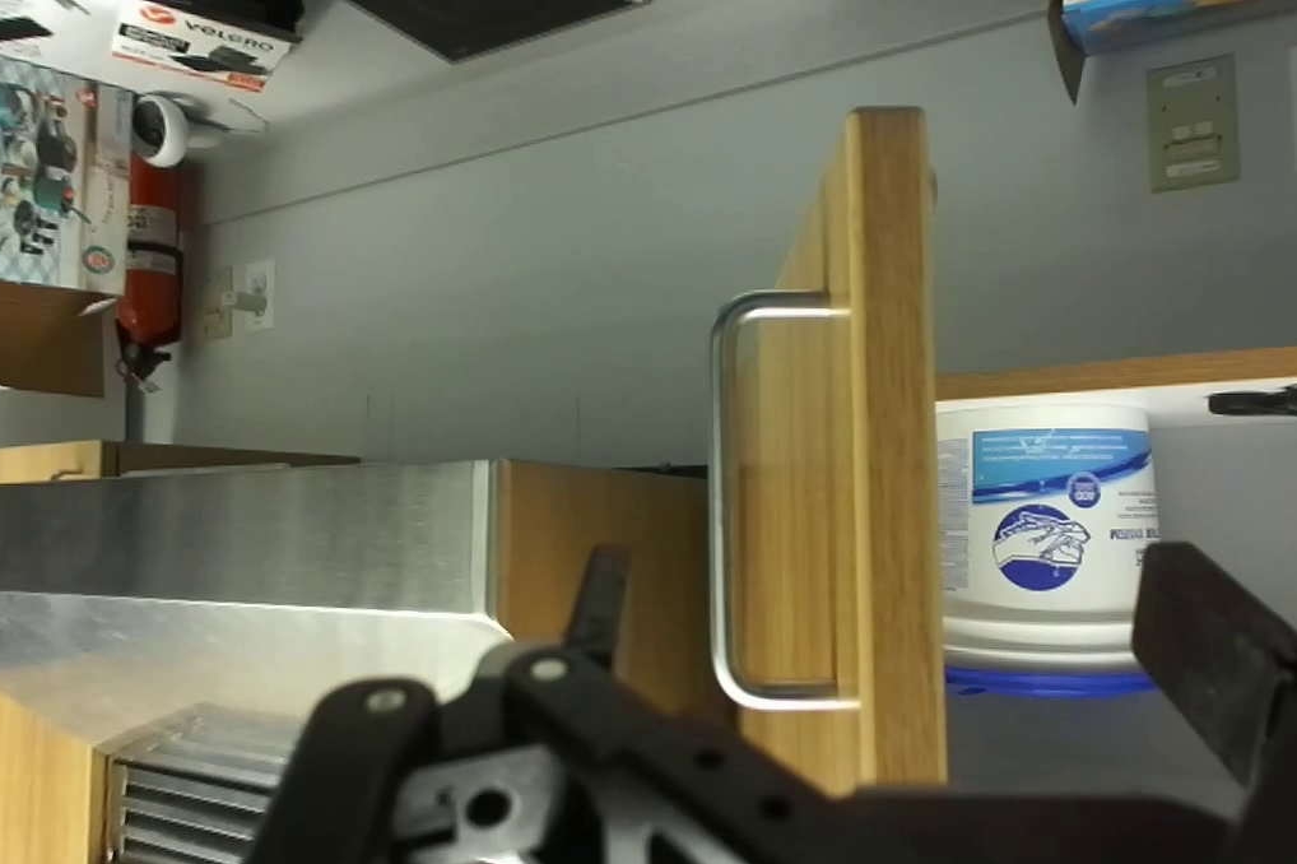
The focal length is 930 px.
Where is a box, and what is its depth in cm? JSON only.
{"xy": [15, 148], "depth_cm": 121.5}
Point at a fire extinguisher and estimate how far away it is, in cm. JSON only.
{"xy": [152, 301], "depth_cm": 152.3}
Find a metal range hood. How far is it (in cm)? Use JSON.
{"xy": [140, 600], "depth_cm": 57.8}
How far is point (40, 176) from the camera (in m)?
1.231
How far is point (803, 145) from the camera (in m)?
1.049
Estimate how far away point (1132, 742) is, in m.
0.871
